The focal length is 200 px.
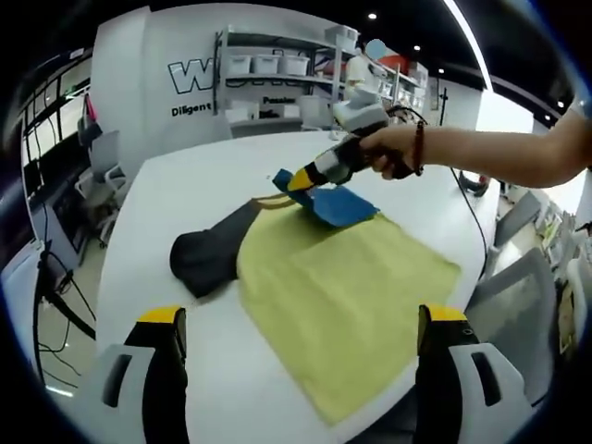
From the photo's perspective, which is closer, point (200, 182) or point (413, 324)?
point (413, 324)

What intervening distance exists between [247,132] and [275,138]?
1.451 m

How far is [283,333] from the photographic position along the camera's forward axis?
21.6 centimetres

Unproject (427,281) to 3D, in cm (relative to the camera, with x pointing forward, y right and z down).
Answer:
(28.0, 22.5, 10.5)

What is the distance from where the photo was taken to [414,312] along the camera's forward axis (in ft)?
0.774

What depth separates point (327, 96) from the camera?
281.6 cm

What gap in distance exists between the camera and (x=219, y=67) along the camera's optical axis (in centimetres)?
174.3

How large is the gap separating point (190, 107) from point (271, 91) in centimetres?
118.6

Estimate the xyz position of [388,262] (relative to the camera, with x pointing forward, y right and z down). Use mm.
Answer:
(318, 156, 72)

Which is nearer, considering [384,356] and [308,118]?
[384,356]

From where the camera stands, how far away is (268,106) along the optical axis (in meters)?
2.494

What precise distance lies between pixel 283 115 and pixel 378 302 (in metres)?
2.496

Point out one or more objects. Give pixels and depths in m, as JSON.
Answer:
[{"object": "white table", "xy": [177, 186], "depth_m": 0.515}]

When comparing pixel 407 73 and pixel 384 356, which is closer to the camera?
pixel 384 356

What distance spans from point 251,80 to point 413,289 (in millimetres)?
2898

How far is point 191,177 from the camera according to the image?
571mm

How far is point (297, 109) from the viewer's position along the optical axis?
2.181 meters

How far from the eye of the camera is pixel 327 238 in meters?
0.363
